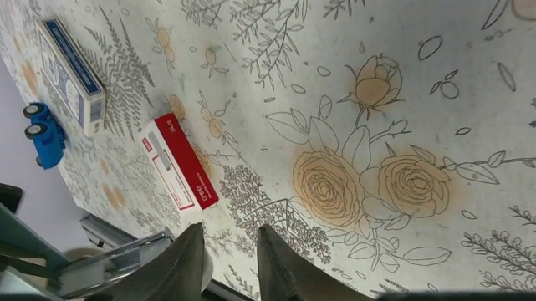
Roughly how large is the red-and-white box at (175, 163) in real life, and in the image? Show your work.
Actual size: about 6.5 cm
Edge pixels: (153, 122), (200, 209)
Size in the image = sqrt((200 - 153)^2 + (209 - 122)^2) = 99 px
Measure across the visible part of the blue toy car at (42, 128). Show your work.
Actual size: about 9.4 cm
Edge pixels: (32, 103), (57, 164)
Size in the image = sqrt((57 - 32)^2 + (164 - 103)^2) = 66 px
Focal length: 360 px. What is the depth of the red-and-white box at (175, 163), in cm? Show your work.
Depth = focal length * actual size / size in the image = 360 * 6.5 / 99 = 23.6 cm
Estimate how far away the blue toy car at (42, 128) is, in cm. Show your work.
Depth = focal length * actual size / size in the image = 360 * 9.4 / 66 = 51.3 cm
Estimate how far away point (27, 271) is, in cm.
12.4
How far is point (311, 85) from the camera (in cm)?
14.6
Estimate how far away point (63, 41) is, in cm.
31.3
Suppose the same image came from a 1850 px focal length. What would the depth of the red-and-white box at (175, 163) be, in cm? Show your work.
Depth = focal length * actual size / size in the image = 1850 * 6.5 / 99 = 121.5 cm
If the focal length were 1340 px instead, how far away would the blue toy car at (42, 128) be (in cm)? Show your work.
Depth = focal length * actual size / size in the image = 1340 * 9.4 / 66 = 190.8 cm
